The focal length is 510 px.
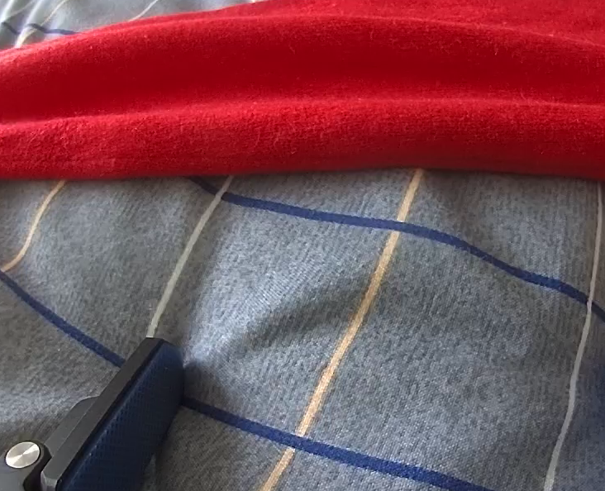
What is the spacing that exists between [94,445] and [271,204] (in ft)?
0.221

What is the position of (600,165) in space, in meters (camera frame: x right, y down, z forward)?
(0.073, -0.019, 0.109)

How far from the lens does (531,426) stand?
0.257ft

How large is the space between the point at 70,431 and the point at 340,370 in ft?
0.165

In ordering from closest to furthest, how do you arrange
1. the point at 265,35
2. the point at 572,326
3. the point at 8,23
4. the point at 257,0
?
1. the point at 572,326
2. the point at 265,35
3. the point at 257,0
4. the point at 8,23

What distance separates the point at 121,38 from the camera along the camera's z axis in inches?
5.66

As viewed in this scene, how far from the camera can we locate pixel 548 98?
125 millimetres

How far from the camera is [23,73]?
14.7 cm

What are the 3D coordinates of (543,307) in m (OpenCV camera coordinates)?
(0.047, 0.013, 0.092)

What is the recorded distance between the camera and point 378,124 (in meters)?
0.116

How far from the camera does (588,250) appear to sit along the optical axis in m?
0.099

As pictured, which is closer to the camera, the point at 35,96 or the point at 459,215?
the point at 459,215

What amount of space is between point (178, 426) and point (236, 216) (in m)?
0.050

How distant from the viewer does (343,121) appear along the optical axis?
0.386 feet

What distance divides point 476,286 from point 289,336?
0.125 feet

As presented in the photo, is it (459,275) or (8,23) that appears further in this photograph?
(8,23)

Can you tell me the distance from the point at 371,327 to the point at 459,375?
1.9 cm

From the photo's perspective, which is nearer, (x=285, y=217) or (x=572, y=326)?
(x=572, y=326)

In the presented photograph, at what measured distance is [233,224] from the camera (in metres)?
0.117

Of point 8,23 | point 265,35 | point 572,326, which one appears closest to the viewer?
point 572,326

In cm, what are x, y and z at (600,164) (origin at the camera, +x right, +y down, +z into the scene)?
(7.3, -1.9, 10.9)

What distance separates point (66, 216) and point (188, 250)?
0.132 feet

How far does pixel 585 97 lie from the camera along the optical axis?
0.407ft
